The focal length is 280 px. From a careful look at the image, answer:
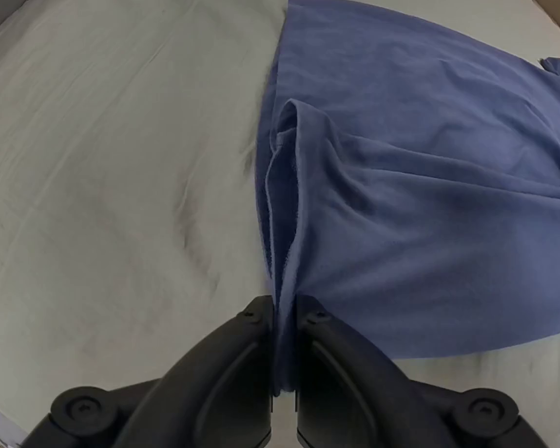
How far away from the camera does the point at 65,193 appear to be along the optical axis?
17.1 centimetres

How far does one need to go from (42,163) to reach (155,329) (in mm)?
174

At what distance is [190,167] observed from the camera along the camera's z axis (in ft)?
0.592

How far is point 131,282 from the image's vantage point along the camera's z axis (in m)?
0.156

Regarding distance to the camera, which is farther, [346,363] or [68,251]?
[68,251]

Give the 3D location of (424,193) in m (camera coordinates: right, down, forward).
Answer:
(0.095, -0.018, 0.167)

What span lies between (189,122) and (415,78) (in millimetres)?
201

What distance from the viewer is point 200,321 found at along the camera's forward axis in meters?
0.151

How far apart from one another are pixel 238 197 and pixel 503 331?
0.660 feet

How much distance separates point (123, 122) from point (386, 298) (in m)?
0.228

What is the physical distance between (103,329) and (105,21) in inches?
13.95

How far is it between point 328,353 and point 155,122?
0.649 feet

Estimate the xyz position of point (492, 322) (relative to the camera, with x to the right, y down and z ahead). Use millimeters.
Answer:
(134, 70, 139)

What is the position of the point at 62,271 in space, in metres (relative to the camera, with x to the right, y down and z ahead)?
(-0.150, 0.039, 0.154)

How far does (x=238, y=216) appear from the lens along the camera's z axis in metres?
0.171

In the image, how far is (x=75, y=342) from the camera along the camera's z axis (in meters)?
0.141

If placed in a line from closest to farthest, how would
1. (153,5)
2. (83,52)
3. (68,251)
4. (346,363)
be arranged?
1. (346,363)
2. (68,251)
3. (83,52)
4. (153,5)

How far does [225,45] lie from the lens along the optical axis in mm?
222

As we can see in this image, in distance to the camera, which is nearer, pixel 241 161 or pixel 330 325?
pixel 330 325

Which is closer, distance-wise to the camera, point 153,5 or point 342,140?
point 342,140

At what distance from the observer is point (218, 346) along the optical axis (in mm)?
78

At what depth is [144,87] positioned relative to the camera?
20.4 cm

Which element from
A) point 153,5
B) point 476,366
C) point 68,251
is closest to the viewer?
point 476,366
